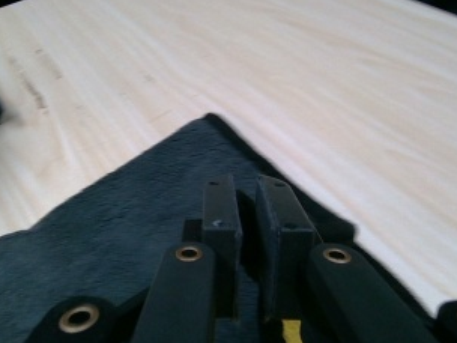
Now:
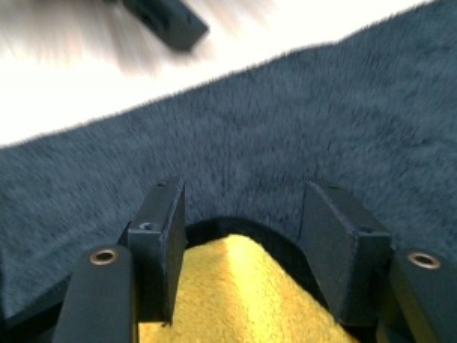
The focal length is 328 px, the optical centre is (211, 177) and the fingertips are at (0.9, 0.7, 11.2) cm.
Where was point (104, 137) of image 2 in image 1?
out of view
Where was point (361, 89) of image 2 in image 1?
[48, 272]
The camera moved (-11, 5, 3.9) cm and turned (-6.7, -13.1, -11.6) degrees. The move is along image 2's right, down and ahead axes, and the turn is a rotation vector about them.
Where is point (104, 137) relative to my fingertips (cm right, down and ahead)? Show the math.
Same point in image 1: out of view, so can't triangulate
Estimated depth ≈ 14.2 cm
Right of the camera = (x − centre x) × depth / focal length = (104 − 211) × 14.2 / 328 = -4.6 cm
Down from the camera = (y − centre y) × depth / focal length = (137 − 177) × 14.2 / 328 = -1.7 cm
Offset = (right, down, depth) − fingertips = (-4.6, -1.7, 14.2) − (0.9, 0.7, 11.2) = (-5.5, -2.4, 3.0) cm
Between the fingers? no
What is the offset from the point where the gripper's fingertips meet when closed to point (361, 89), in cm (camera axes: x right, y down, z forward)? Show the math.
Same point in image 1: (48, 272)
Lens distortion: small
With the camera's turn undone = (48, 272) rotated by (6.7, 13.1, 11.6) degrees = (125, 202)
Shift in x = 125 − 361 = -236 px
Pixels from centre = 125 − 211 = -86 px
Depth = (focal length × move right − pixels from centre × move ahead) / shift = (328 × (-11) − (-86) × 3.9) / (-236) = (-3608 − (-335.4)) / (-236) = -3272.6 / (-236) = 13.9 cm
Right of the camera = (x − centre x) × depth / focal length = (361 − 211) × 13.9 / 328 = 6.4 cm
Down from the camera = (y − centre y) × depth / focal length = (89 − 177) × 13.9 / 328 = -3.7 cm
Offset = (right, down, depth) − fingertips = (6.4, -3.7, 13.9) − (0.9, 0.7, 11.2) = (5.5, -4.4, 2.7) cm
Between the fingers? no
